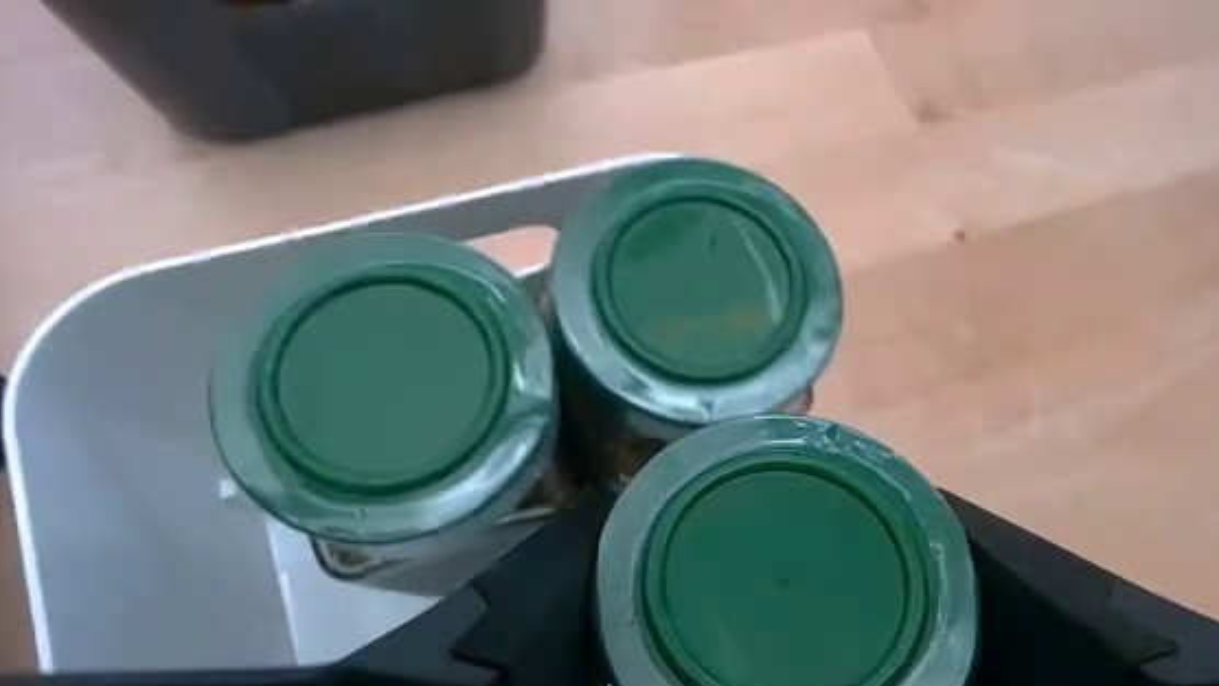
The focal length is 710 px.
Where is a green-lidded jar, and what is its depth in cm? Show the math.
Location: (788, 579)
Edges: (597, 601), (976, 601)
Span in the image = 976 - 597 = 379 px
Physical span ~ 4.2 cm
Distance from the camera = focal length * physical span / span in the image = 710 * 4.2 / 379 = 7.9 cm
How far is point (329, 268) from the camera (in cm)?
9.6
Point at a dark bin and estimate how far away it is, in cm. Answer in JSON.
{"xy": [248, 66], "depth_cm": 19.1}
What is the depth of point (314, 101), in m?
0.21
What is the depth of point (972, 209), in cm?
25.6
